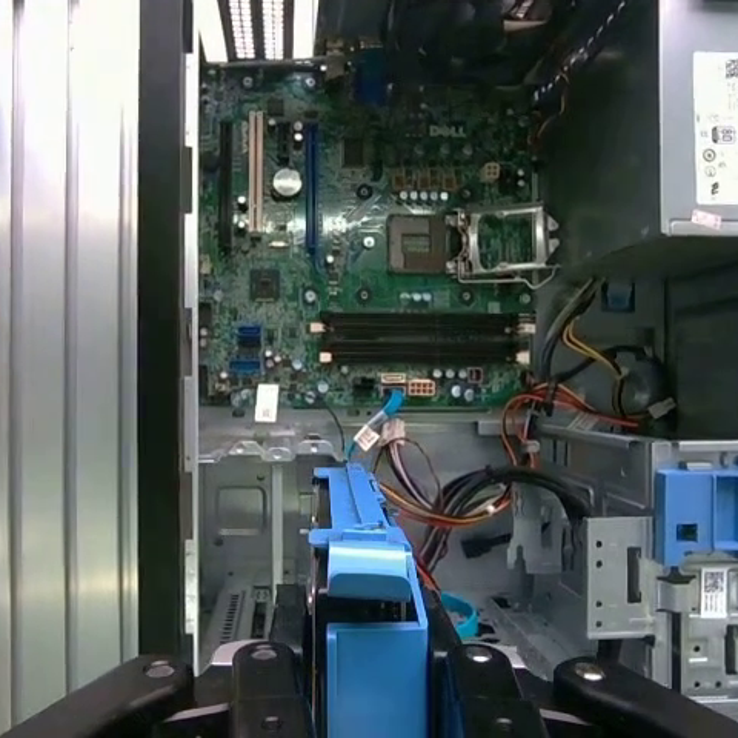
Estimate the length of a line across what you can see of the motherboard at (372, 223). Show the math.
Real size ~ 23.6 cm
Endpoints: (372, 73), (372, 406)
Apparent size = 406 - 73 = 333 px
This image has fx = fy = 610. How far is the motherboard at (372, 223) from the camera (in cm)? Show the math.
Distance from the camera = focal length * real size / apparent size = 610 * 23.6 / 333 = 43.2 cm
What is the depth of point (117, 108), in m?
0.451
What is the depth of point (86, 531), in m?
0.449
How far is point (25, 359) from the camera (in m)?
0.447
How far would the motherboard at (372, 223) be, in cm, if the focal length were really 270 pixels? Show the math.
Distance from the camera = focal length * real size / apparent size = 270 * 23.6 / 333 = 19.1 cm
